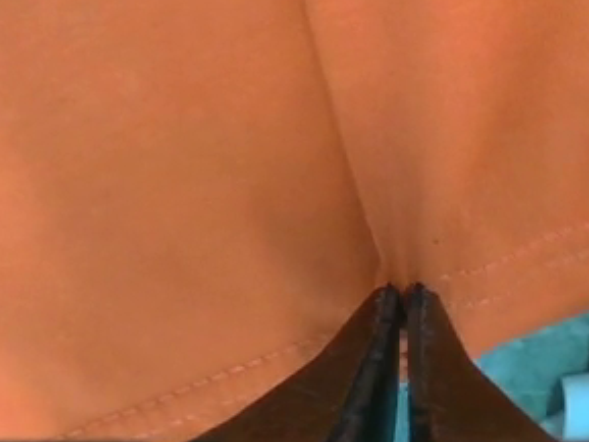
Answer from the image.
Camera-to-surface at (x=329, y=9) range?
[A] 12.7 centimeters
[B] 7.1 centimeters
A

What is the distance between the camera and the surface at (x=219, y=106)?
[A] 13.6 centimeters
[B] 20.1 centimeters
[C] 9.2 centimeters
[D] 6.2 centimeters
A

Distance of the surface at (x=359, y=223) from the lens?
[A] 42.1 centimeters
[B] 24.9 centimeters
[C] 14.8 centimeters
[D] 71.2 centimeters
C

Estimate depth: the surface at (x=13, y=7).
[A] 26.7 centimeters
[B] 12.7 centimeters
B

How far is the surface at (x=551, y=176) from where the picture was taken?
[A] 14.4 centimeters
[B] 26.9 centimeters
A

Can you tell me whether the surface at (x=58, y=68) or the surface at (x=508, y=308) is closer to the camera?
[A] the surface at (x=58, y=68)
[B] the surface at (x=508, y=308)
A

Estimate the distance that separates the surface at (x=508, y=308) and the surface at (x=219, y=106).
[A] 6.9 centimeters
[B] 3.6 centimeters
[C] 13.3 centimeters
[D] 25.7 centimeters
A

